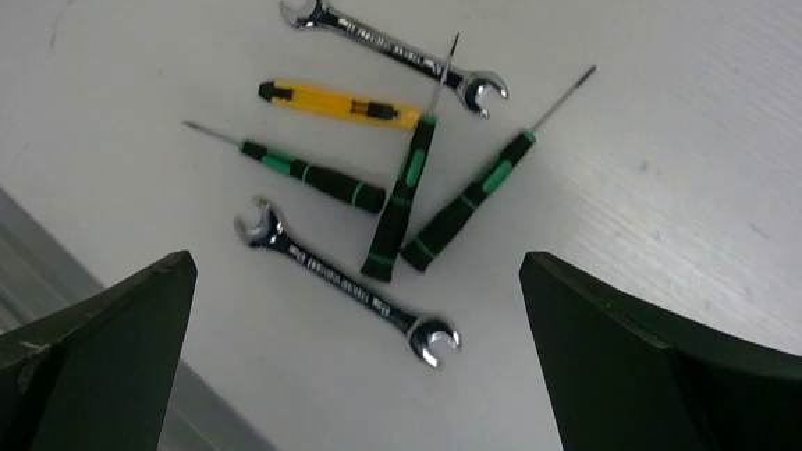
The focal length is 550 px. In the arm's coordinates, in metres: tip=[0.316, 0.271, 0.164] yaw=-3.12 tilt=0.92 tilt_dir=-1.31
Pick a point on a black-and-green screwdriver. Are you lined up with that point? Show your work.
Black-and-green screwdriver: pixel (447, 223)
Going straight down, the gripper lands at: (445, 233)
Gap right in the image ≈ 0.001 m
Gap up in the image ≈ 0.005 m
Image right, in the arm's axes = (cos(yaw), sin(yaw)) = (cos(-3.12), sin(-3.12)) = (-1.000, -0.022)
Image up, in the arm's axes = (-sin(yaw), cos(yaw)) = (0.022, -1.000)
Move = gap right × image right + gap up × image up = 0.001 × (-1.000, -0.022) + 0.005 × (0.022, -1.000) = (-0.001, -0.005) m
Goal = tip + move = (0.316, 0.271) + (-0.001, -0.005) = (0.315, 0.266) m
Distance to move = √((-0.001)² + (-0.005)²) = 0.005 m
Lined up (within 0.02 m)? 0.005 < 0.02, so yes
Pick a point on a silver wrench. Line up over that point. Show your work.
Silver wrench: pixel (422, 329)
Going straight down, the gripper lands at: (445, 233)
Gap right in the image ≈ -0.015 m
Gap up in the image ≈ -0.056 m
Image right, in the arm's axes = (cos(yaw), sin(yaw)) = (cos(-3.12), sin(-3.12)) = (-1.000, -0.022)
Image up, in the arm's axes = (-sin(yaw), cos(yaw)) = (0.022, -1.000)
Move = gap right × image right + gap up × image up = -0.015 × (-1.000, -0.022) + (-0.056) × (0.022, -1.000) = (0.014, 0.056) m
Goal = tip + move = (0.316, 0.271) + (0.014, 0.056) = (0.330, 0.327) m
Distance to move = √(0.014² + 0.056²) = 0.058 m
Lined up already (within 0.02 m)? 0.058 ≥ 0.02, so no
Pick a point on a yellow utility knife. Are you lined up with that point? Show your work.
Yellow utility knife: pixel (283, 92)
Going straight down, the gripper lands at: (445, 233)
Gap right in the image ≈ -0.099 m
Gap up in the image ≈ 0.085 m
Image right, in the arm's axes = (cos(yaw), sin(yaw)) = (cos(-3.12), sin(-3.12)) = (-1.000, -0.022)
Image up, in the arm's axes = (-sin(yaw), cos(yaw)) = (0.022, -1.000)
Move = gap right × image right + gap up × image up = -0.099 × (-1.000, -0.022) + 0.085 × (0.022, -1.000) = (0.101, -0.083) m
Goal = tip + move = (0.316, 0.271) + (0.101, -0.083) = (0.417, 0.188) m
Distance to move = √(0.101² + (-0.083)²) = 0.131 m
Lined up (within 0.02 m)? 0.131 ≥ 0.02, so no
